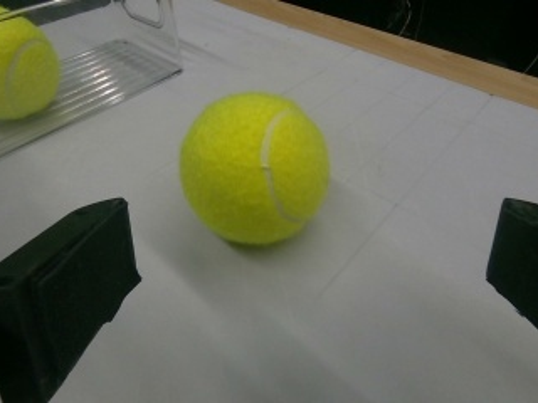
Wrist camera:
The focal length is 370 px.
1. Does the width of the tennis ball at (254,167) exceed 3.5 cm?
Yes
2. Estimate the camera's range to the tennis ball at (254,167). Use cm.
~13.0 cm
